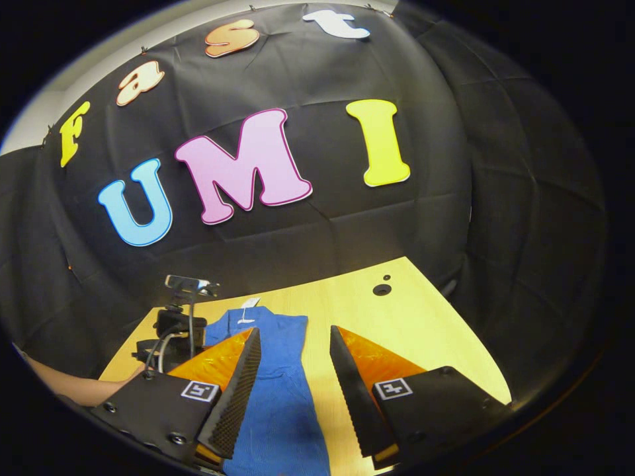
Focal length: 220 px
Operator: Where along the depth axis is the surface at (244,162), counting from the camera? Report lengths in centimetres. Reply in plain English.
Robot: The camera is separated from the surface at (244,162) by 53.5 centimetres.
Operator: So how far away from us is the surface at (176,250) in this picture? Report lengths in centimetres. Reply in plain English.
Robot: Measured from the camera, the surface at (176,250) is 63.2 centimetres away.
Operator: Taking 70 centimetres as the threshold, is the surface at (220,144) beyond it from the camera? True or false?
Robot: false
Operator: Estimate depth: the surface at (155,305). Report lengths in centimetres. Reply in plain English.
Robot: In camera coordinates, the surface at (155,305) has a depth of 72.1 centimetres.
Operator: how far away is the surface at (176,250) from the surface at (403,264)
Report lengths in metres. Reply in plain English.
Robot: Going straight from the surface at (403,264) to the surface at (176,250) covers 0.805 metres.
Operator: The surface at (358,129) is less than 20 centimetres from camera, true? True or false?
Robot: false
